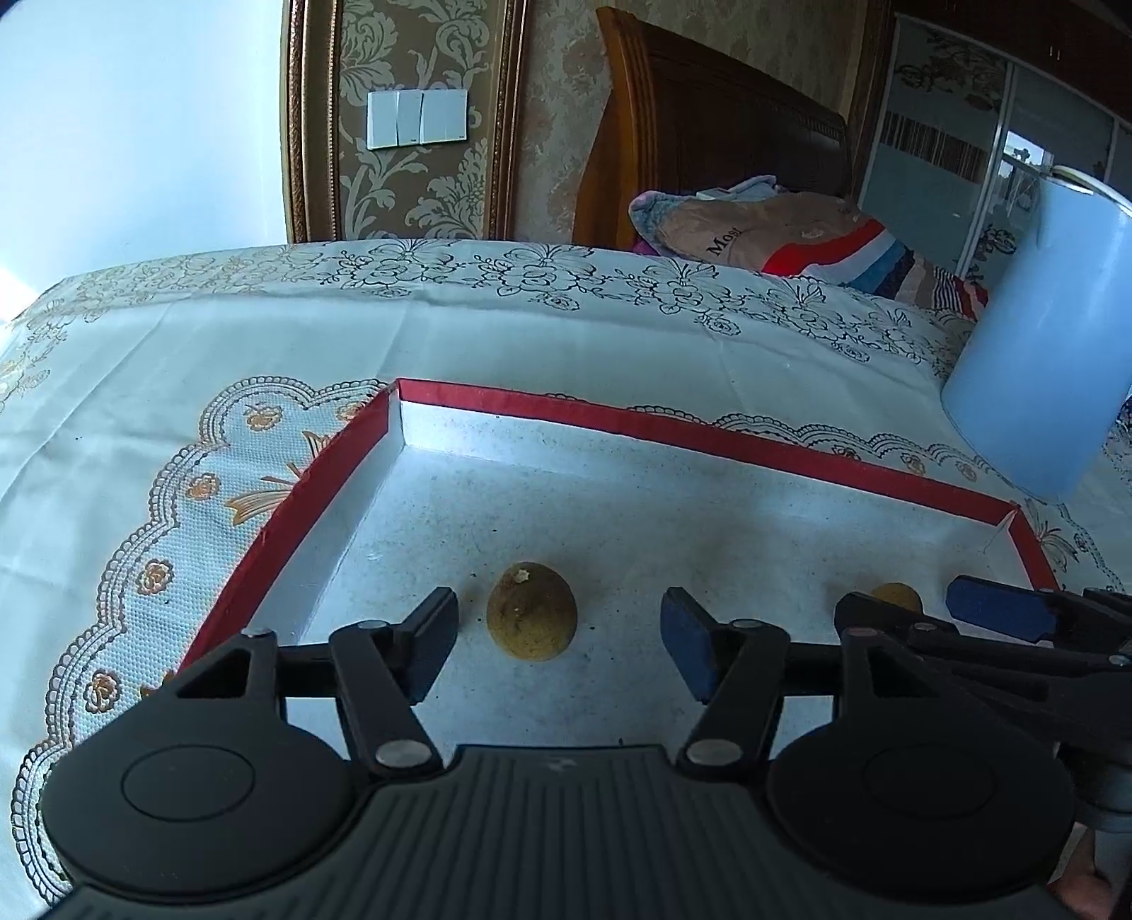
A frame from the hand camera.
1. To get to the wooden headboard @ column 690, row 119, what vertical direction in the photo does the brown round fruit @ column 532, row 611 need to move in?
up
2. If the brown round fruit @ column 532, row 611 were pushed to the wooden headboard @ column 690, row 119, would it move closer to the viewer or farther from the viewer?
farther
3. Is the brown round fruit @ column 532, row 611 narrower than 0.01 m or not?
no
